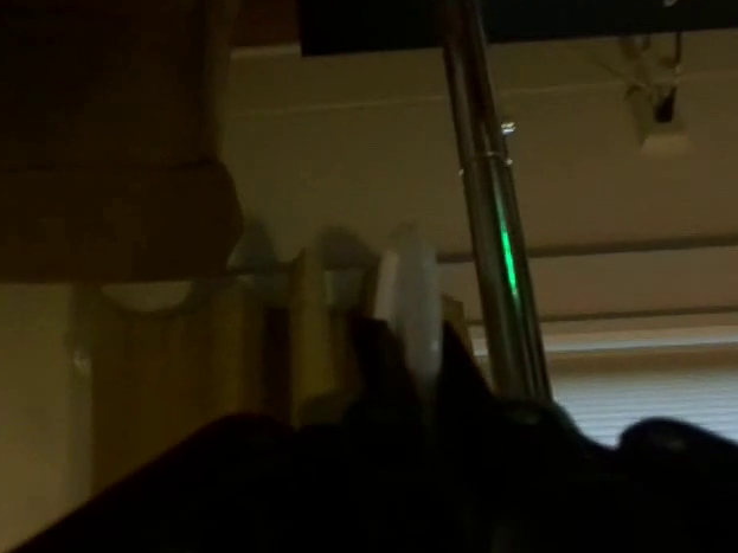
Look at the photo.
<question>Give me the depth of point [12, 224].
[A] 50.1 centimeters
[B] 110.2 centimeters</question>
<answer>[B] 110.2 centimeters</answer>
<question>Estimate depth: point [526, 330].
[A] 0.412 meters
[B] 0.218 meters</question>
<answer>[A] 0.412 meters</answer>
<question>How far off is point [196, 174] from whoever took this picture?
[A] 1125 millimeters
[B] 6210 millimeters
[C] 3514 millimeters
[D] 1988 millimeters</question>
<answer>[A] 1125 millimeters</answer>
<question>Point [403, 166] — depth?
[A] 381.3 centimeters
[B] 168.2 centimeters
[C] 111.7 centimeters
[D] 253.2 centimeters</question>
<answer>[B] 168.2 centimeters</answer>
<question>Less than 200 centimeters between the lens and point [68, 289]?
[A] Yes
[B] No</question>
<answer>[A] Yes</answer>
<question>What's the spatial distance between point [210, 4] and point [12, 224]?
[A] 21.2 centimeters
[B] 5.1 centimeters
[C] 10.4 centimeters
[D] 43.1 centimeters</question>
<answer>[D] 43.1 centimeters</answer>
